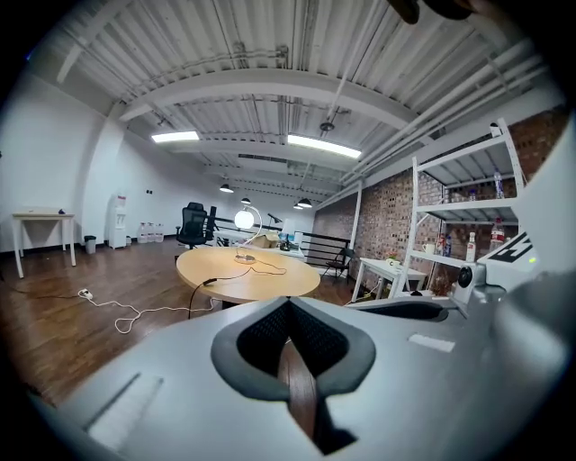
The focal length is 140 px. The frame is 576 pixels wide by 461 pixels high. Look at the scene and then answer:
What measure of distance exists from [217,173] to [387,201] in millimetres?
5639

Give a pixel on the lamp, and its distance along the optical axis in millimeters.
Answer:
[245,220], 901 millimeters

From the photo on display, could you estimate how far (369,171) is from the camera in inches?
115.41

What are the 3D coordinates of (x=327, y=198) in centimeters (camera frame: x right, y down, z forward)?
(159.7, -128.6, 533.0)

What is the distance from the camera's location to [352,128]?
1985 millimetres

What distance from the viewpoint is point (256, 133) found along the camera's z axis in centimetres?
265.1

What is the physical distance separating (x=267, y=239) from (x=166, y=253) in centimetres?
276.3

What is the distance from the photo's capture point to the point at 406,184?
1829 mm

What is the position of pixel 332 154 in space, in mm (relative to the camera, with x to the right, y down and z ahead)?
(1094, -1857, 2992)

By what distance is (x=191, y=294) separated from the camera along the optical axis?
144.9 cm

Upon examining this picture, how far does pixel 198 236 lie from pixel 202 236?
4.28 inches

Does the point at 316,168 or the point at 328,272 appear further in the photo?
the point at 316,168

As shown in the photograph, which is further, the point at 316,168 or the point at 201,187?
the point at 201,187

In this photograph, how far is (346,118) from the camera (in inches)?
70.64

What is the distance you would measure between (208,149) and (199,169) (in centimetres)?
215.3

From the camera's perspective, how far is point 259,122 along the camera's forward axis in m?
2.301

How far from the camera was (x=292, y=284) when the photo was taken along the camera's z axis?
0.725 metres

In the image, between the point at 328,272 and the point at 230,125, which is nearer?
the point at 230,125
